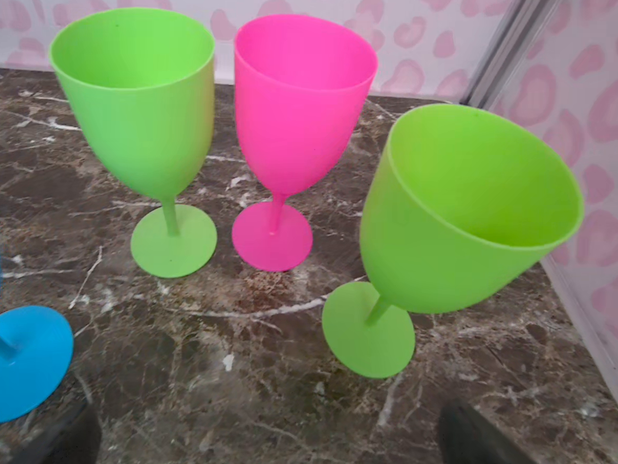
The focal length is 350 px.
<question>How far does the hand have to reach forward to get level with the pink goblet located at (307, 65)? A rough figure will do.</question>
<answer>About 197 mm.</answer>
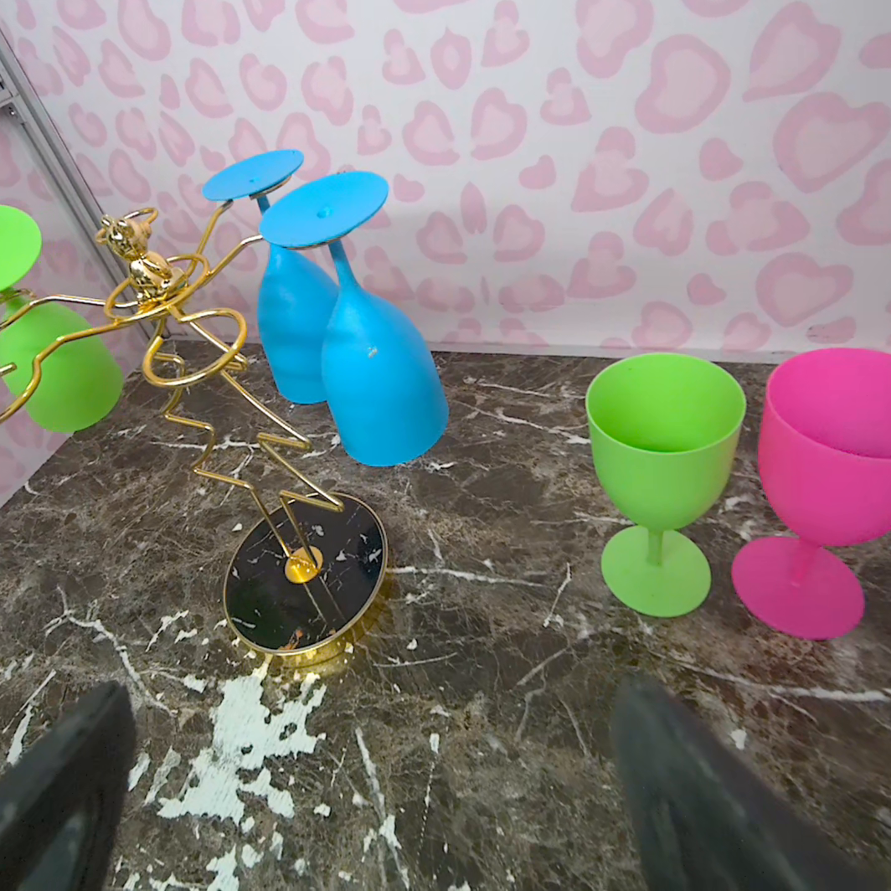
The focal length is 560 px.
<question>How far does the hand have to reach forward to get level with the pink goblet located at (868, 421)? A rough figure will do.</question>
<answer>About 224 mm.</answer>
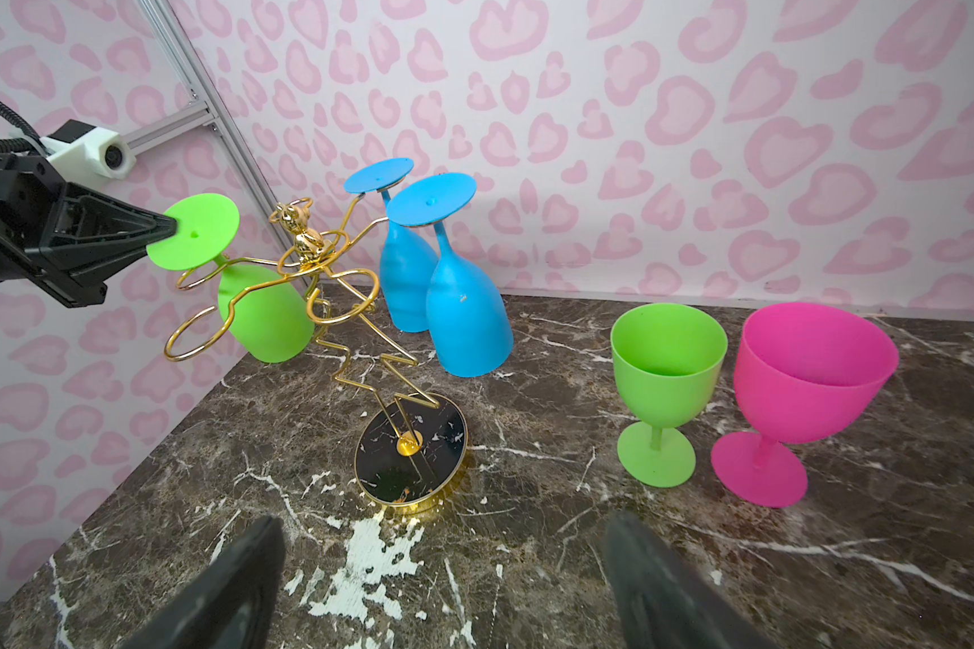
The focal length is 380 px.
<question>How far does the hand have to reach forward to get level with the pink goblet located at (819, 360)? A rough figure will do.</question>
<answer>About 200 mm.</answer>
